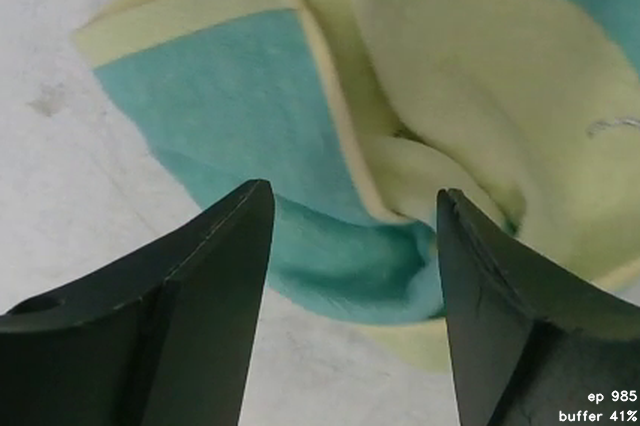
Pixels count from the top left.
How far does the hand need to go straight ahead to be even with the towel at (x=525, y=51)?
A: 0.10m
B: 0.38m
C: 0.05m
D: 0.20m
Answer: A
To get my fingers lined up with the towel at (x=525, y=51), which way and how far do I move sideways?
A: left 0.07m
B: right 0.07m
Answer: B
